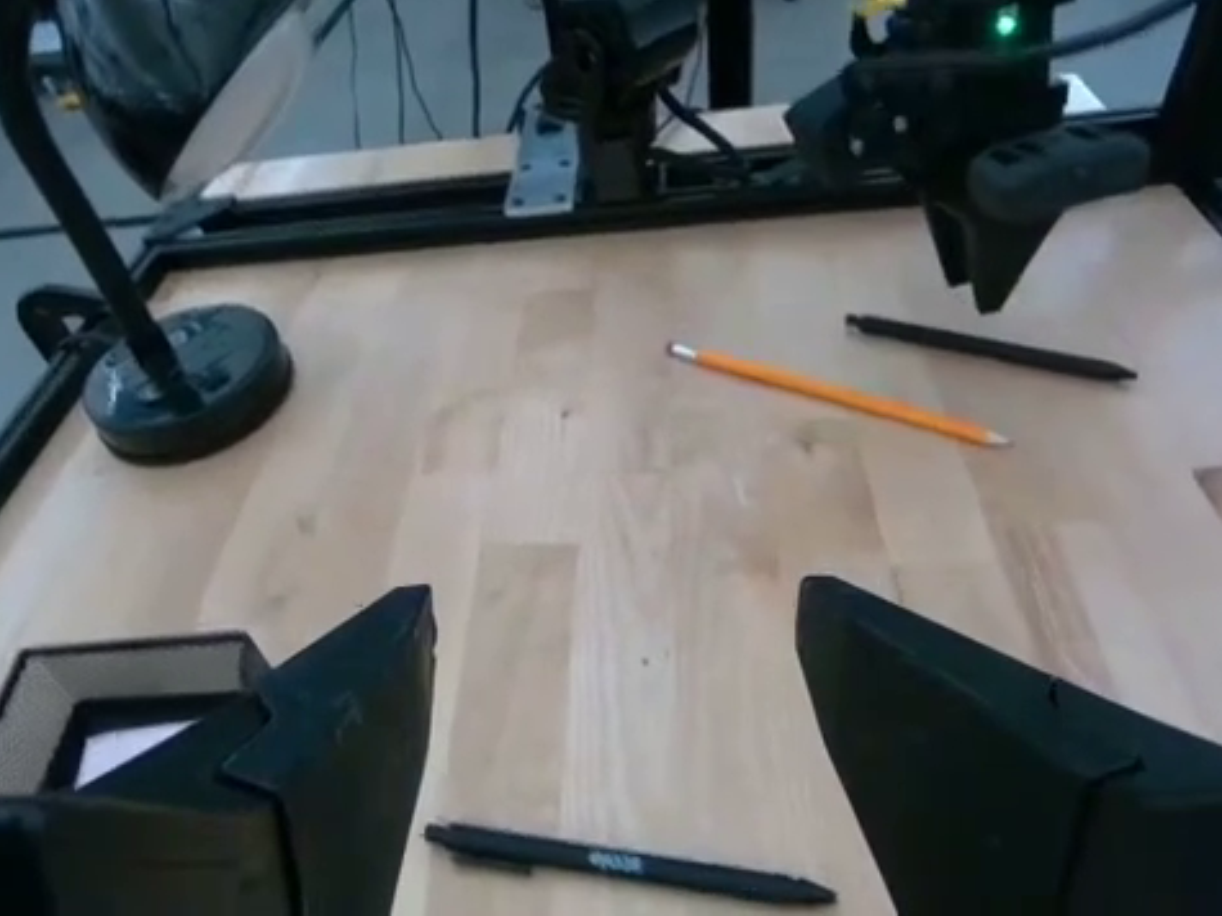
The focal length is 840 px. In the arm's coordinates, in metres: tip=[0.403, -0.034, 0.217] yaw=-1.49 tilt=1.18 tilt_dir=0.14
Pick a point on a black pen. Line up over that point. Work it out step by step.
Black pen: pixel (518, 852)
Spot straight below the gripper: below the image
Error right in the image ≈ -0.045 m
Error up in the image ≈ 0.058 m
Image right, in the arm's axes = (cos(yaw), sin(yaw)) = (cos(-1.49), sin(-1.49)) = (0.081, -0.997)
Image up, in the arm's axes = (-sin(yaw), cos(yaw)) = (0.997, 0.081)
Move = error right · image right + error up · image up = -0.045 · (0.081, -0.997) + 0.058 · (0.997, 0.081) = (0.054, 0.050) m
Goal = tip + move = (0.403, -0.034) + (0.054, 0.050) = (0.457, 0.016) m
Distance to move = √(0.054² + 0.050²) = 0.074 m
Lined up already (within 0.02 m)? 0.074 ≥ 0.02, so no
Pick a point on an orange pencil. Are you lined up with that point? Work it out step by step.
Orange pencil: pixel (765, 374)
Spot straight below the gripper: below the image
Error right in the image ≈ 0.091 m
Error up in the image ≈ 0.307 m
Image right, in the arm's axes = (cos(yaw), sin(yaw)) = (cos(-1.49), sin(-1.49)) = (0.081, -0.997)
Image up, in the arm's axes = (-sin(yaw), cos(yaw)) = (0.997, 0.081)
Move = error right · image right + error up · image up = 0.091 · (0.081, -0.997) + 0.307 · (0.997, 0.081) = (0.313, -0.066) m
Goal = tip + move = (0.403, -0.034) + (0.313, -0.066) = (0.716, -0.100) m
Distance to move = √(0.313² + (-0.066)²) = 0.320 m
Lined up (within 0.02 m)? 0.320 ≥ 0.02, so no
